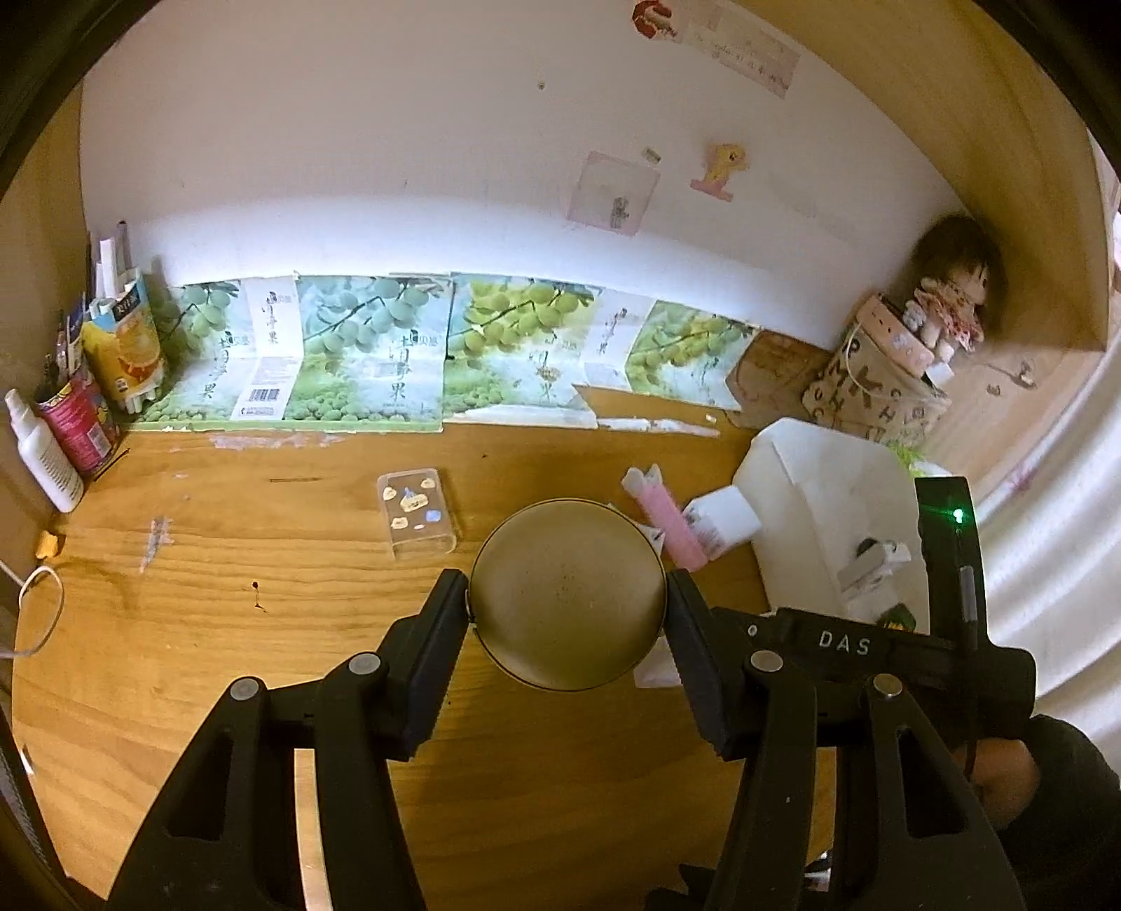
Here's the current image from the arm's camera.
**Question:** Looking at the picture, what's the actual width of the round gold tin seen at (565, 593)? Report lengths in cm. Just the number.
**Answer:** 5

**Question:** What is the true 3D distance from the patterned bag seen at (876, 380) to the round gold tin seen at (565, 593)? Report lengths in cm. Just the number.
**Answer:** 56

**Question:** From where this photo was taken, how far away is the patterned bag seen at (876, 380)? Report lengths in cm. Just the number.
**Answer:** 45

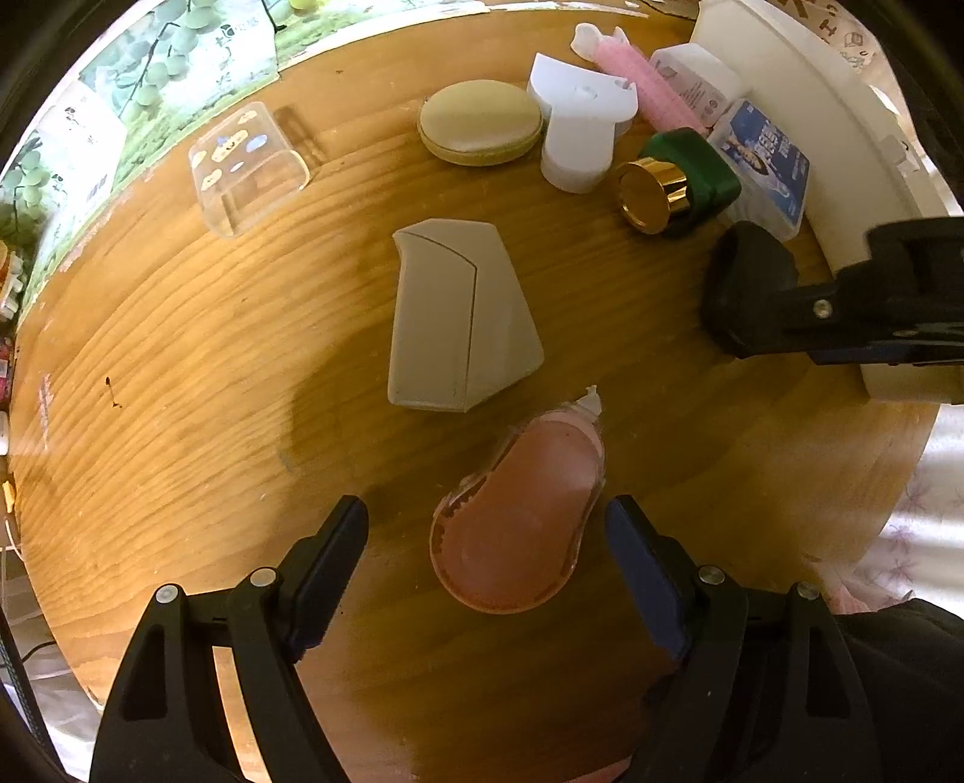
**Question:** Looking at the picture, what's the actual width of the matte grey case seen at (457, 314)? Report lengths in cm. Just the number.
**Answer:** 4

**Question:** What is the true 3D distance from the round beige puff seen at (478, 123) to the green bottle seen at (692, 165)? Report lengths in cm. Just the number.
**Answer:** 9

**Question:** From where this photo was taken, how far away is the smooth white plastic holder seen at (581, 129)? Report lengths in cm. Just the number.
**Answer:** 12

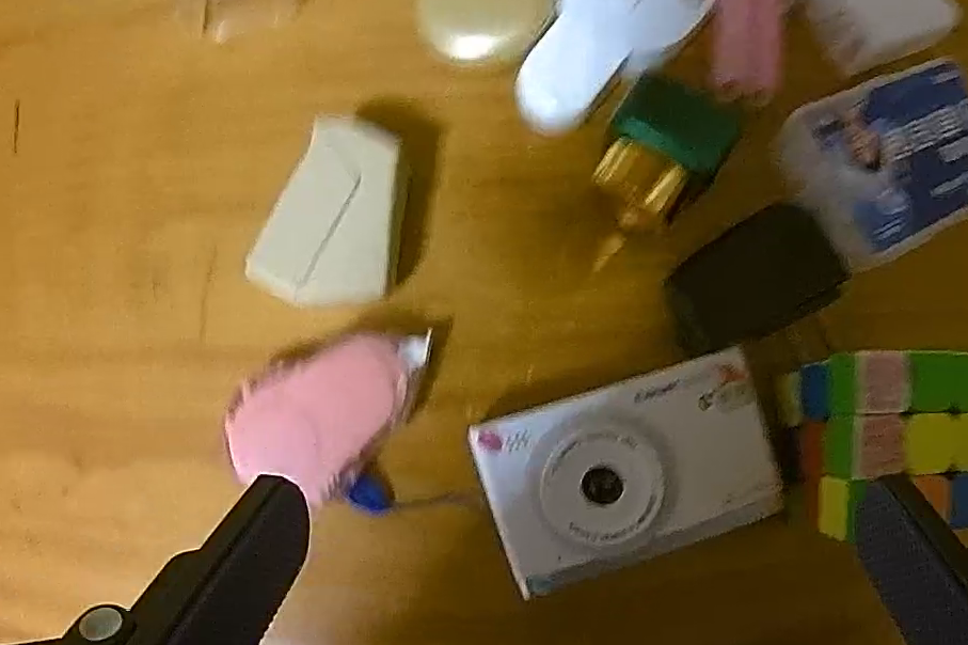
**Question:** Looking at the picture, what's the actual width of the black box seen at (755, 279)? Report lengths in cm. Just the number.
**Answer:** 4

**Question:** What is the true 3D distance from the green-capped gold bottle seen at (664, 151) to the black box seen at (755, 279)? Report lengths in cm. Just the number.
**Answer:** 5

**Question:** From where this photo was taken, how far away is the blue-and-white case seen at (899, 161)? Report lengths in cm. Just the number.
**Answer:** 21

